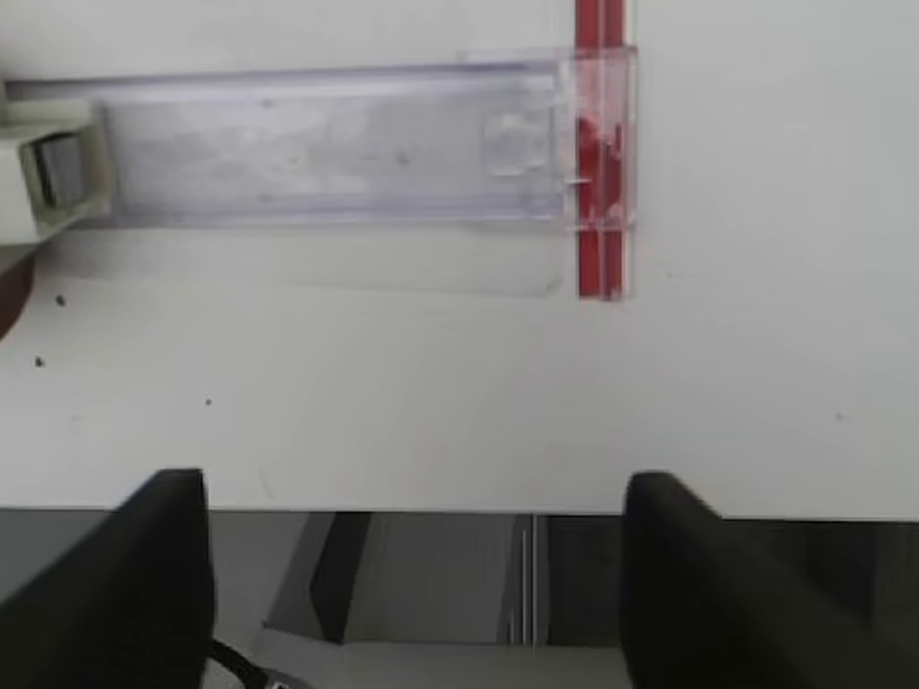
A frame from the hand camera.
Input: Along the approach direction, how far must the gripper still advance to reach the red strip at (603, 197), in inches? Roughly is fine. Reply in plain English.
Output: Counting only the direction the gripper points, the red strip at (603, 197) is ahead of the jaw tips by 4 in.
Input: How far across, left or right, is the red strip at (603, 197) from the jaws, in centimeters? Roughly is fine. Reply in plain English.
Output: The off-center distance of the red strip at (603, 197) from the gripper centerline is 4 cm to the right.
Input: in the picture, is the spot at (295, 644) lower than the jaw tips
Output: Yes.
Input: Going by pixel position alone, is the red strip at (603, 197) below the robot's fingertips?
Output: No.
